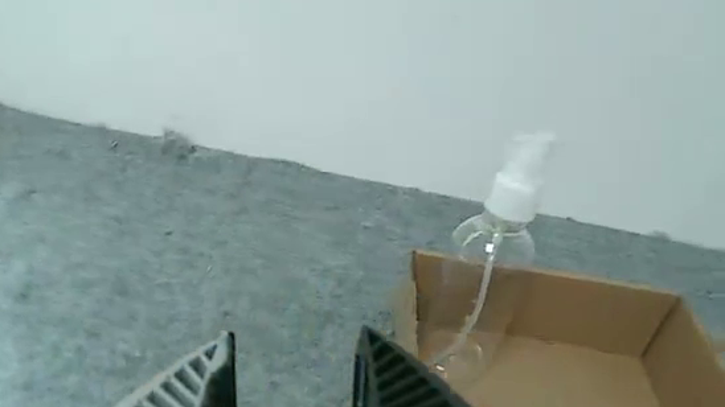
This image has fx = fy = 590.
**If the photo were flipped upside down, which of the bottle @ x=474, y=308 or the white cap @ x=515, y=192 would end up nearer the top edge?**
the bottle

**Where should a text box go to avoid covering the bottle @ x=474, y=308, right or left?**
left

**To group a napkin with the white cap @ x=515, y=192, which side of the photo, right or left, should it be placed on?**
right

